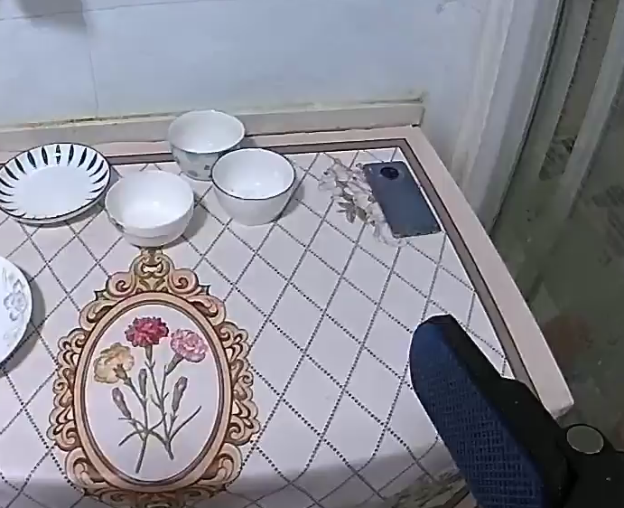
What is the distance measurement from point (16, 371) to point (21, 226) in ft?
0.794

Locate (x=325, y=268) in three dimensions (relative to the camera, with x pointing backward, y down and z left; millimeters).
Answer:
(-685, 18, -17)

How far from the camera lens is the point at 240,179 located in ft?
2.435

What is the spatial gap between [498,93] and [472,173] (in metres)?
0.141

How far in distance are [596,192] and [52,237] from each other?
71.2 centimetres

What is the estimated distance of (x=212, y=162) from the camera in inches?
28.98

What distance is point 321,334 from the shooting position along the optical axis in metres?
0.619

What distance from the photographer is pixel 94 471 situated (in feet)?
1.546

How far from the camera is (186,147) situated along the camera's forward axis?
2.534 ft

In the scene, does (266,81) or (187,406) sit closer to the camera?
(187,406)

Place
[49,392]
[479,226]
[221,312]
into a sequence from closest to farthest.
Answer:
[49,392] → [221,312] → [479,226]

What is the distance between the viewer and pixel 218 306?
0.629m

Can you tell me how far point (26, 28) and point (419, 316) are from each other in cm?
64.4

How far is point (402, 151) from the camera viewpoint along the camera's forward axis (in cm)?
86.0

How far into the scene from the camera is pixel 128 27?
27.35 inches

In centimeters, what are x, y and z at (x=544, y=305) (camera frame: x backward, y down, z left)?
(-79.3, 8.8, -35.5)

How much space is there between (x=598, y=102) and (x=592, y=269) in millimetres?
211

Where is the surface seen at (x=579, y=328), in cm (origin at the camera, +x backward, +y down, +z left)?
(-71.4, 11.5, -37.6)

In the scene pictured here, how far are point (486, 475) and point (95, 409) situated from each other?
1.642 ft

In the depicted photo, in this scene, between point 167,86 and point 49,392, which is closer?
point 49,392

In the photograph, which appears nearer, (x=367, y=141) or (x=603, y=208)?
(x=603, y=208)

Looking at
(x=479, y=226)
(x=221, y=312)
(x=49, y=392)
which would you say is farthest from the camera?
(x=479, y=226)

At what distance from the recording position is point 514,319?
2.133 feet
